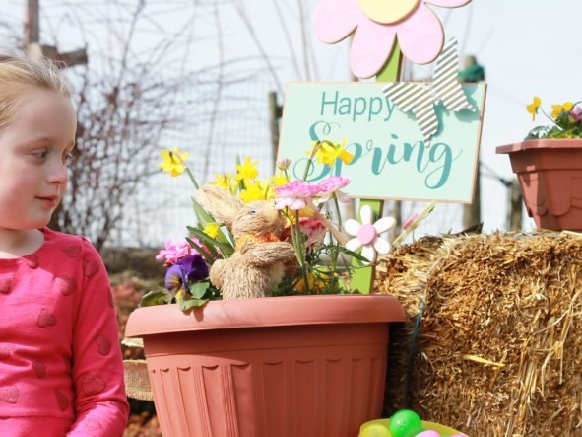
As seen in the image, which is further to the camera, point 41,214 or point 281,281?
point 281,281

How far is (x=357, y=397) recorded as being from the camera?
227 centimetres

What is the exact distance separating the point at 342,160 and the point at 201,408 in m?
0.74

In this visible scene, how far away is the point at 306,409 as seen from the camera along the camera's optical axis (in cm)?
221

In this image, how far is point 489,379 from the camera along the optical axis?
7.72ft

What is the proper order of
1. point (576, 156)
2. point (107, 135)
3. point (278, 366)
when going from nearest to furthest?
point (278, 366), point (576, 156), point (107, 135)

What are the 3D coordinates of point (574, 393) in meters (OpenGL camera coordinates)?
(0.63, -0.39, -2.38)

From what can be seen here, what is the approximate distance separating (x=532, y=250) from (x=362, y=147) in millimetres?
527

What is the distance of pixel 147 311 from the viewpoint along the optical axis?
2.25 metres

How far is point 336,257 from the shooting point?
2.44 meters

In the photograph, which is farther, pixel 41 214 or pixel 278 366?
pixel 278 366

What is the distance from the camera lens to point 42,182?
170cm

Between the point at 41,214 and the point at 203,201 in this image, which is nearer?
the point at 41,214

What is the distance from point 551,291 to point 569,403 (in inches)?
10.0

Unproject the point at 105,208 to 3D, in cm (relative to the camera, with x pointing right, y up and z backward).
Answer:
(-102, 5, -582)

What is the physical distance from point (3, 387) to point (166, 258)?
790mm

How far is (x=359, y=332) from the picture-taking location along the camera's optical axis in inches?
88.4

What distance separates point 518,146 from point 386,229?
48 centimetres

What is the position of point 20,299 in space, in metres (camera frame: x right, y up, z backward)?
(-0.44, -0.13, -1.70)

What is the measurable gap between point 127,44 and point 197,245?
12.2 ft

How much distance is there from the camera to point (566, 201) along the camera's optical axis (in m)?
2.58

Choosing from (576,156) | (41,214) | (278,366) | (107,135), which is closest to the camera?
(41,214)

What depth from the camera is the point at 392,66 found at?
8.87 ft
